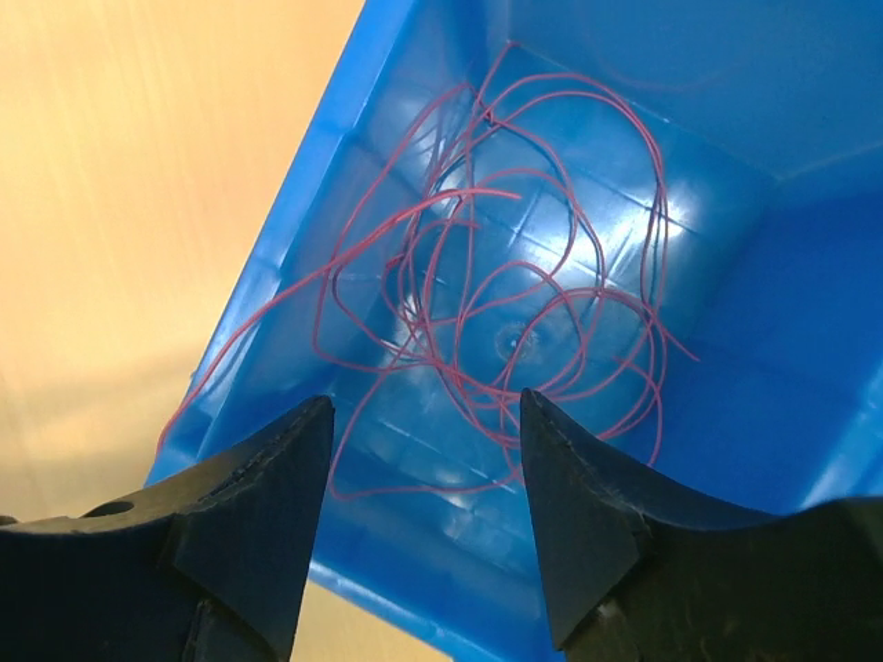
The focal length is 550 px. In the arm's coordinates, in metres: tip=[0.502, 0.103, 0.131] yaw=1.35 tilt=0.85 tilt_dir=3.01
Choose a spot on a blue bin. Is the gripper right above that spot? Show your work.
Blue bin: at (755, 93)
Where the gripper would land: (454, 372)
Gap right in the picture ≈ 0.101 m
Gap up in the picture ≈ 0.093 m
Picture right, in the arm's axes = (cos(yaw), sin(yaw)) = (cos(1.35), sin(1.35)) = (0.219, 0.976)
Picture up, in the arm's axes = (-sin(yaw), cos(yaw)) = (-0.976, 0.219)
Move = gap right × picture right + gap up × picture up = 0.101 × (0.219, 0.976) + 0.093 × (-0.976, 0.219) = (-0.069, 0.119) m
Target = tip + move = (0.502, 0.103) + (-0.069, 0.119) = (0.433, 0.222) m
Distance to move = √((-0.069)² + 0.119²) = 0.138 m
Lined up (within 0.02 m)? 0.138 ≥ 0.02, so no
